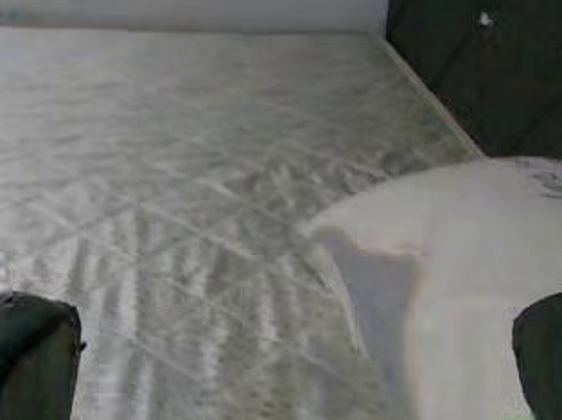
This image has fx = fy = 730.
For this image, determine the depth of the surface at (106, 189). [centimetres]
approx. 91.0 centimetres
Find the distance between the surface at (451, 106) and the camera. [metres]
approx. 1.180 metres
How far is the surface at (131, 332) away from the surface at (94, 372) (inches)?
approx. 2.4 inches
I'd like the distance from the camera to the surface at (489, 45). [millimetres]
approx. 1069 millimetres
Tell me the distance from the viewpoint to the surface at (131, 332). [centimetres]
approx. 68.5 centimetres
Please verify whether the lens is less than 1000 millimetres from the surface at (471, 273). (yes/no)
yes
